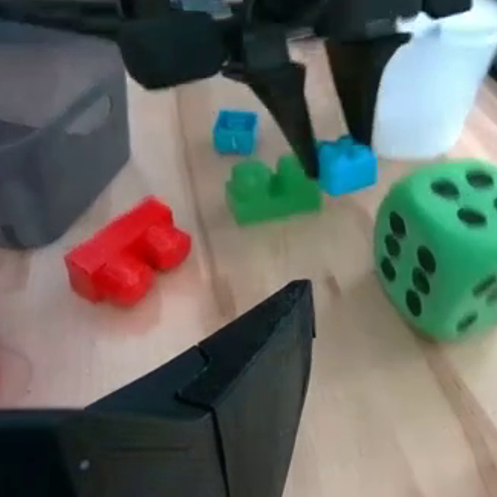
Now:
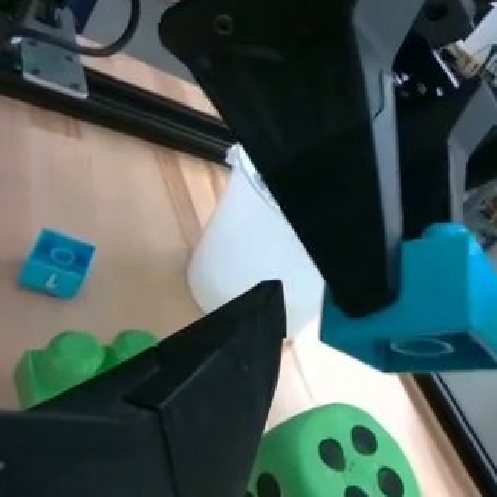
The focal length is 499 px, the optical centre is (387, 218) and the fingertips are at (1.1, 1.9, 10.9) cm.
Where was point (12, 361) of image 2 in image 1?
[222, 194]
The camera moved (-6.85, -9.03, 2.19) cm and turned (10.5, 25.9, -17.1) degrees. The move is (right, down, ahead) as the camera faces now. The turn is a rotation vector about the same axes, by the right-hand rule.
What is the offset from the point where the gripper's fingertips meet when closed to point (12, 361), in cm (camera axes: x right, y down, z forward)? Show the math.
Match in image 1: (222, 194)
Lens distortion: small
With the camera's turn undone = (222, 194) rotated by (-10.5, -25.9, 17.1) degrees = (-88, 189)
Shift in y = 189 − 361 = -172 px
Pixels from centre = 189 − 218 = -29 px
Depth = (focal length × move down − pixels from centre × move ahead) / shift = (499 × (-9.03) − (-29) × 2.19) / (-172) = (-4505.97 − (-63.51)) / (-172) = -4442.46 / (-172) = 25.8 cm
Right of the camera ≈ -19.6 cm
Down from the camera ≈ 7.5 cm
From the fingertips = (right, down, depth) − fingertips = (-19.6, 7.5, 25.8) − (1.1, 1.9, 10.9) = (-20.7, 5.6, 14.9) cm
Between the fingers? no
